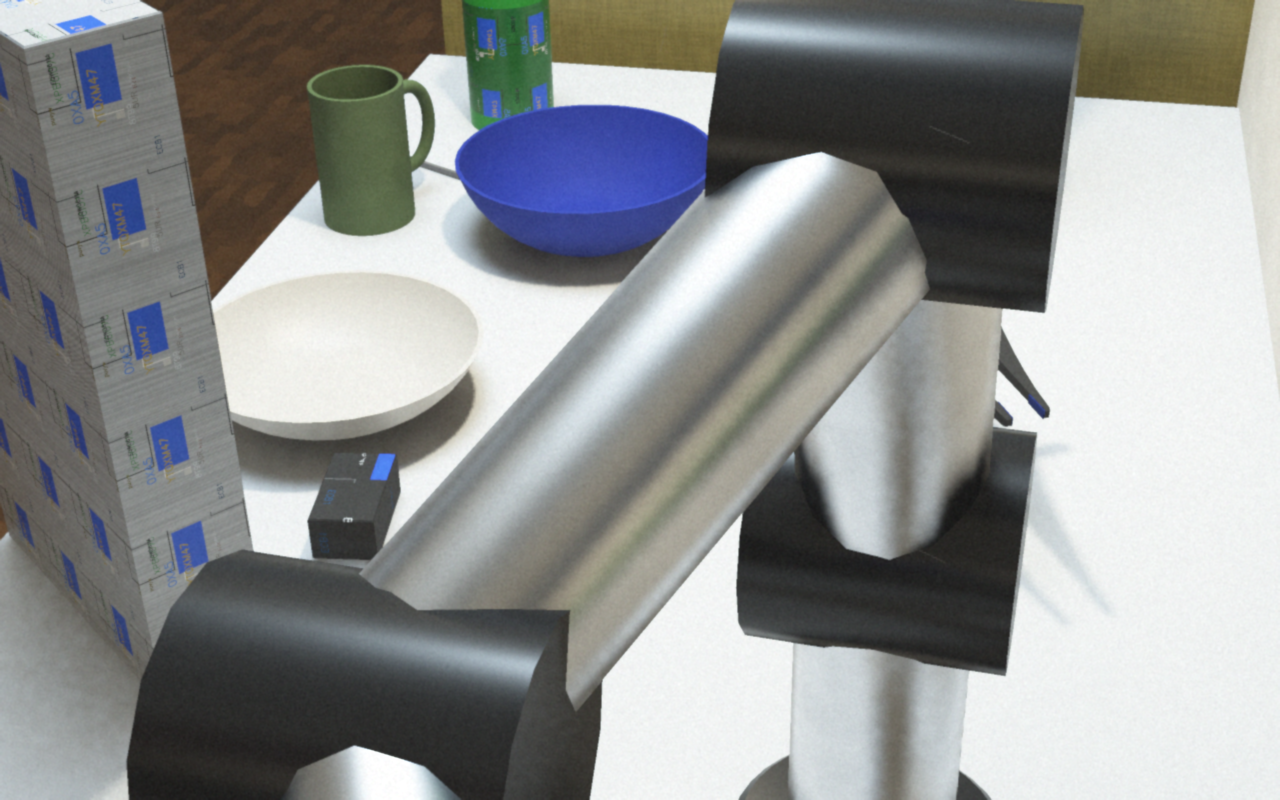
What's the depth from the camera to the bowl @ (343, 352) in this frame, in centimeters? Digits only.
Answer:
111.4
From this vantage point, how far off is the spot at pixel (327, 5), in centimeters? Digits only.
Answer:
388.0
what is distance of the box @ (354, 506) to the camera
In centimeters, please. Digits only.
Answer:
93.6
